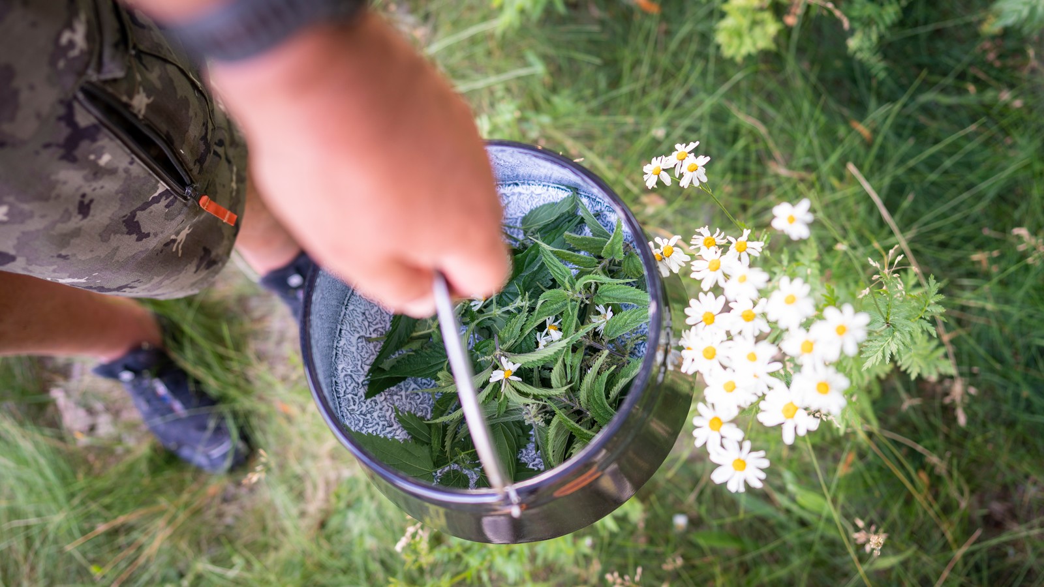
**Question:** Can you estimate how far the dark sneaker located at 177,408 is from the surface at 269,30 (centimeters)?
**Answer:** 84.9 centimeters

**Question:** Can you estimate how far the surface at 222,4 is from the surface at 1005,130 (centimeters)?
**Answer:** 94.5 centimeters

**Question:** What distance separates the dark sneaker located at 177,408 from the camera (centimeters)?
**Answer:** 100.2 centimeters

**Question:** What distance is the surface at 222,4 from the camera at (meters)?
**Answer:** 0.288 meters

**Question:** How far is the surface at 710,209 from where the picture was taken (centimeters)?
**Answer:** 94.3 centimeters

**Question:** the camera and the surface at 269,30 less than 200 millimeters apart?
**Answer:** nope

